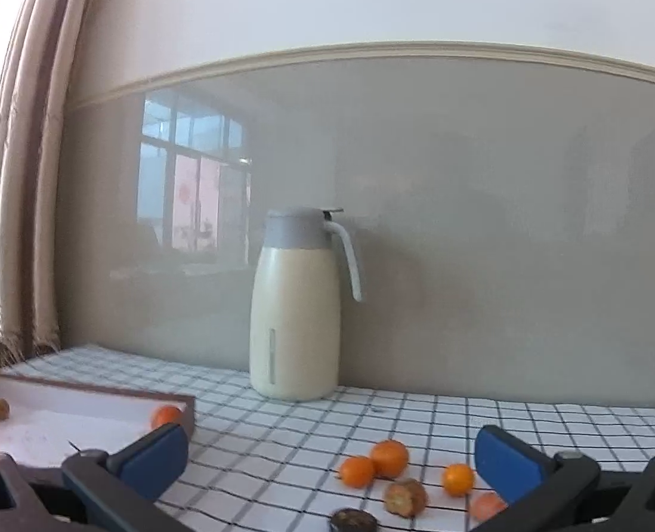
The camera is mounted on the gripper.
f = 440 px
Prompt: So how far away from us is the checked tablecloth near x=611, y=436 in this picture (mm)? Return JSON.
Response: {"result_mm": 474}

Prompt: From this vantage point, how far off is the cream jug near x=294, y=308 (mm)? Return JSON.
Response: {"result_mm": 613}

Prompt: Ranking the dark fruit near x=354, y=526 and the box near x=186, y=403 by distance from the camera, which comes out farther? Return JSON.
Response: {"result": "box"}

